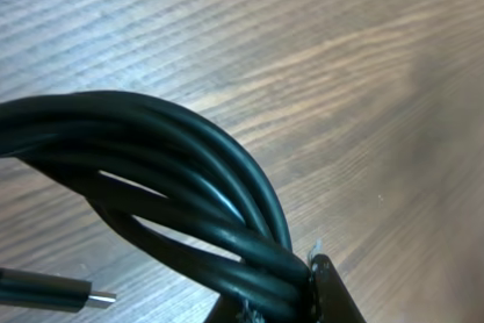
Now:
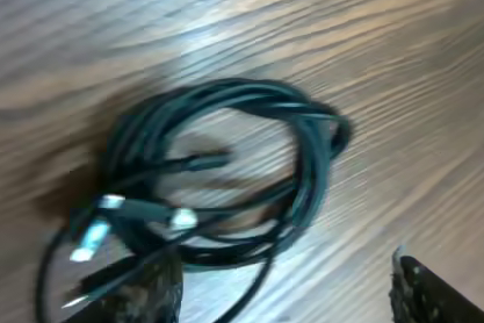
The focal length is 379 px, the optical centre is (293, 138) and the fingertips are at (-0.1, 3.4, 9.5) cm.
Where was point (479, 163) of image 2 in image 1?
[384, 235]
